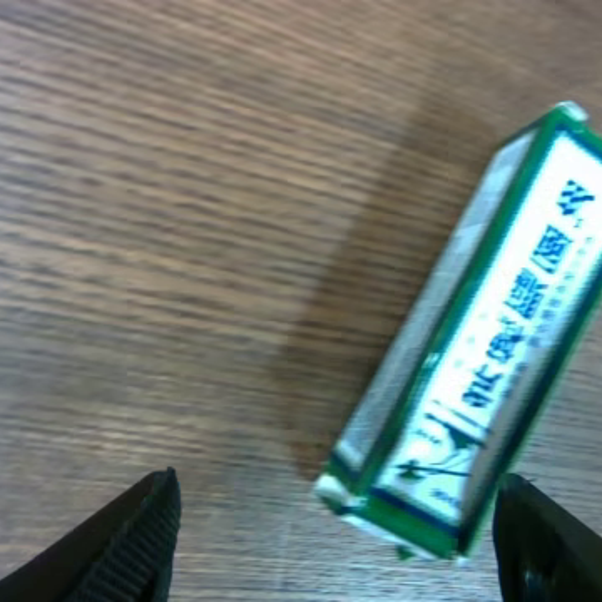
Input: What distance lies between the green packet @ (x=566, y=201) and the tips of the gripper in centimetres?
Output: Around 7.8 cm
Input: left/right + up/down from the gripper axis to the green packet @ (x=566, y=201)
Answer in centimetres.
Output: Right: 5.0 cm and up: 4.2 cm
